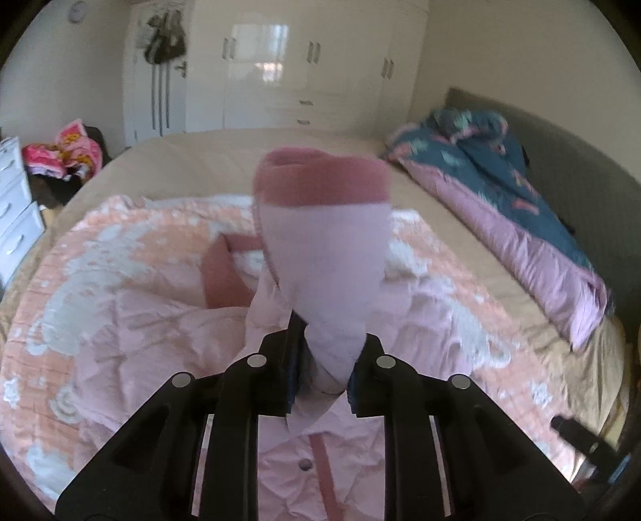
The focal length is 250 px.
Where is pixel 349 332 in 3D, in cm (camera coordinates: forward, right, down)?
(7.3, 0.9, 2.3)

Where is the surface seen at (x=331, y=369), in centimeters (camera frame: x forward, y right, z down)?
(7.5, 0.4, 3.7)

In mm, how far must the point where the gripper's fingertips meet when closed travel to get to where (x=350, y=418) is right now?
163

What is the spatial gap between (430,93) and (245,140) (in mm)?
2031

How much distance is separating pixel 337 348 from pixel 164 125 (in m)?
3.219

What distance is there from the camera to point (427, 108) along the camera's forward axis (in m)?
2.058

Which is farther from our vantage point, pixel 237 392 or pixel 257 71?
pixel 257 71

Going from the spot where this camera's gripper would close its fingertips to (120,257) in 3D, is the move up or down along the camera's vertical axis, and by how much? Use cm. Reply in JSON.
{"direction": "up", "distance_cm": 3.2}

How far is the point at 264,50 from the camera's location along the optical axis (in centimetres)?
163.3

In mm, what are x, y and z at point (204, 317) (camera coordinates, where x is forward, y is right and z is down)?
(257, -134, 71)

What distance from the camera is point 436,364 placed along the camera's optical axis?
0.886ft

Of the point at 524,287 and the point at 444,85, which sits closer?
the point at 524,287

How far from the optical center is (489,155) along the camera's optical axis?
33.58 inches

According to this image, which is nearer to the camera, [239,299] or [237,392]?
[237,392]

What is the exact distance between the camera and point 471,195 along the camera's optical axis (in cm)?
72.5

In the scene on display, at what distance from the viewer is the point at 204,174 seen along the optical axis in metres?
0.736

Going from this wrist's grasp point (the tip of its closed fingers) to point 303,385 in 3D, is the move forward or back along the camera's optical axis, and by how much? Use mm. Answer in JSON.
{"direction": "back", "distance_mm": 49}

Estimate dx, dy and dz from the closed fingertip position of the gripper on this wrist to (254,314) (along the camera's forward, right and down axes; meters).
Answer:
(0.041, -0.047, 0.008)

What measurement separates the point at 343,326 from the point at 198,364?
209 mm

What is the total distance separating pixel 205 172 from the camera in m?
0.748

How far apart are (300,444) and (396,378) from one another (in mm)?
216

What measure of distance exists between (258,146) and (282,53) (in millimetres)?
1504

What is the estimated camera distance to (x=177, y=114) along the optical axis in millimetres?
2142

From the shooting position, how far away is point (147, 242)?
0.430 meters

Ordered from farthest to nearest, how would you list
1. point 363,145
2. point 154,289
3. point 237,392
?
point 363,145 → point 154,289 → point 237,392

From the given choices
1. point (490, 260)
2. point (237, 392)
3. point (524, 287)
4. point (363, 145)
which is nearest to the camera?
point (237, 392)

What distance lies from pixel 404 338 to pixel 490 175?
35.72 inches
